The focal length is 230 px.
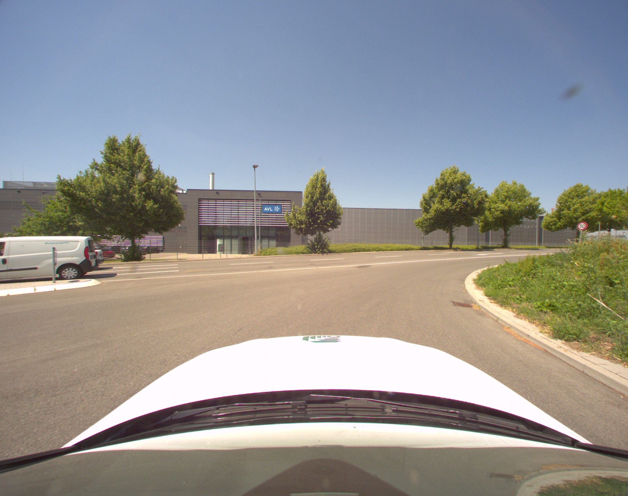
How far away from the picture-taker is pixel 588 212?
36061mm

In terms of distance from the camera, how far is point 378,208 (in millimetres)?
45062

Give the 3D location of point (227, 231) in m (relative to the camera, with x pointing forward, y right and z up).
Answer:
(45.77, -17.72, 2.97)

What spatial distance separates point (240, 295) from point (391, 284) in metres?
5.59

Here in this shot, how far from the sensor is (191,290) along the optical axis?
24.9ft

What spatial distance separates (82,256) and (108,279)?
138 centimetres

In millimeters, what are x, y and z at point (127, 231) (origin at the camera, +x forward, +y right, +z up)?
(20300, -16476, 1281)

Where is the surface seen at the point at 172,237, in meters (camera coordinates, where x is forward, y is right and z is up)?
(45.81, -28.40, 1.72)

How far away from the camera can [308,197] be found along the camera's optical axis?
72.1 ft

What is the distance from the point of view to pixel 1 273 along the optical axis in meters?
8.78

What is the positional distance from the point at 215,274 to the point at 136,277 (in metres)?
3.30

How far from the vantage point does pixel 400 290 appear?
25.6ft

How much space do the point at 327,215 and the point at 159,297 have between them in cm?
1804

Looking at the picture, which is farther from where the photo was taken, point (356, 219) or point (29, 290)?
point (356, 219)

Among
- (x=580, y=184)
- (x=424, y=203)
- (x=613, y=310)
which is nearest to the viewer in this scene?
(x=613, y=310)

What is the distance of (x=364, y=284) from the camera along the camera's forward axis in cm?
890

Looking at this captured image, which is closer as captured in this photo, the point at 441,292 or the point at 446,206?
the point at 441,292

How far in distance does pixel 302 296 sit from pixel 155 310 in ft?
12.0

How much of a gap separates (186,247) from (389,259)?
41.7 metres

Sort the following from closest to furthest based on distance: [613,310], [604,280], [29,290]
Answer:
[613,310] → [604,280] → [29,290]

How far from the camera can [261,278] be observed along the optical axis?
33.9ft

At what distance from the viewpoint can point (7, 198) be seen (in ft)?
145

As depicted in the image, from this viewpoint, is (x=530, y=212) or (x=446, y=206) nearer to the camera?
(x=446, y=206)
